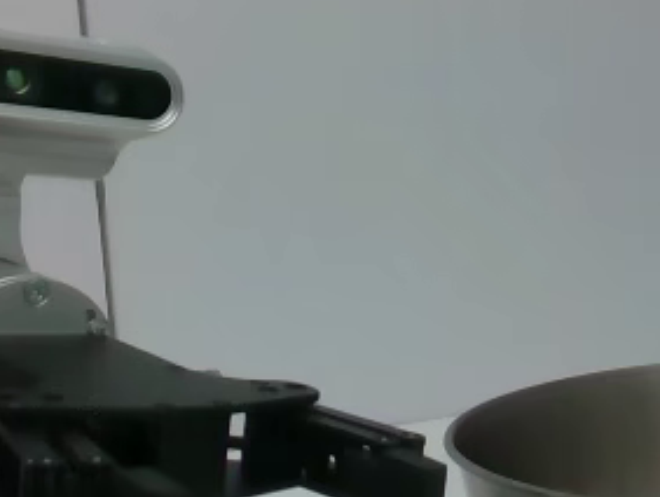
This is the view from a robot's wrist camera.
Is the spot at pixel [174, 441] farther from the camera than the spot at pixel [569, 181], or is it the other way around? spot at pixel [569, 181]
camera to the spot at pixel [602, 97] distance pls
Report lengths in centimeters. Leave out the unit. 96.0
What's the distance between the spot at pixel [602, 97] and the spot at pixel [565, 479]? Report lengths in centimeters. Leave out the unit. 49.5
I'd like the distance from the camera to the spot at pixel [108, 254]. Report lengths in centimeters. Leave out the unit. 84.0
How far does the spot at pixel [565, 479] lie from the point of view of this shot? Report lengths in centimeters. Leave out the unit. 51.2
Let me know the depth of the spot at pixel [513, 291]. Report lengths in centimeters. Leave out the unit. 94.7
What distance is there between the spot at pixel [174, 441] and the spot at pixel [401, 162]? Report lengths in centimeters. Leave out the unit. 54.0
